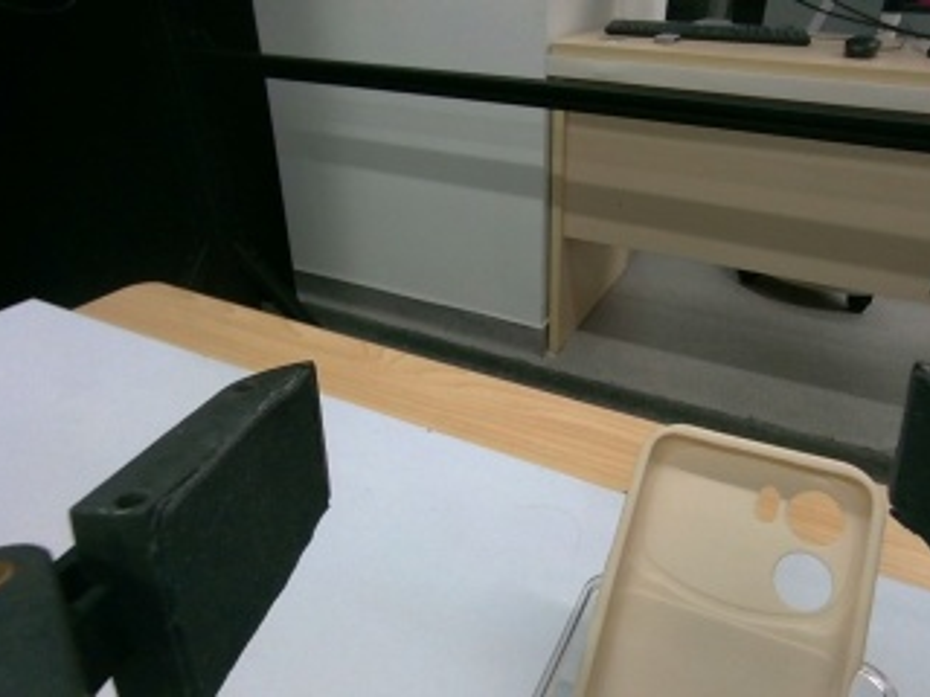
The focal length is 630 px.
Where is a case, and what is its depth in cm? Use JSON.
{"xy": [733, 579], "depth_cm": 21.0}
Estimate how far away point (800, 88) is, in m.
1.09
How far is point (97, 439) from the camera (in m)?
0.39
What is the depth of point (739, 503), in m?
0.22
